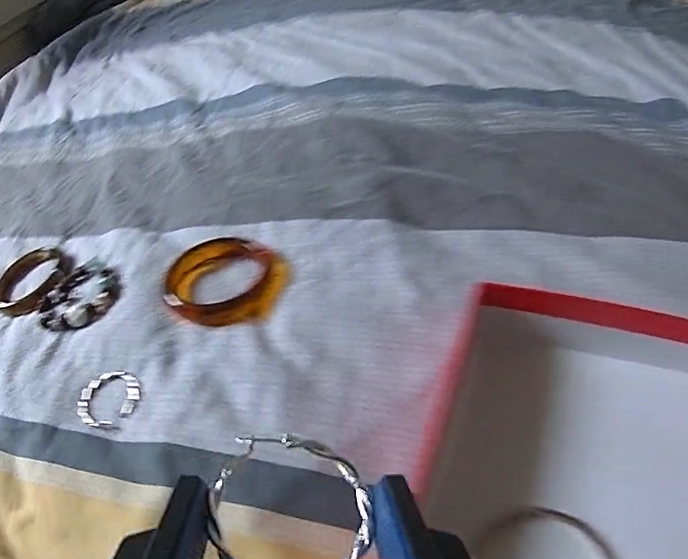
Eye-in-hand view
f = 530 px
what is distance of the spot at (266, 367) to the camera About 27.9 centimeters from the camera.
camera to the spot at (176, 419) distance pls It's 26.0 centimeters away.
I need to know which of the spot at (51, 207) and the spot at (134, 525) is farther from the camera. The spot at (51, 207) lies farther out.
I'd like to know the distance between the spot at (266, 367) and the spot at (176, 419). Looks like 5.6 centimeters.
Determine whether the spot at (151, 408) is located at a distance greater than 50 centimeters from the camera. Return a boolean. False
For the log: distance between the spot at (134, 525) and the spot at (250, 312)? Best guess: 14.3 centimeters.
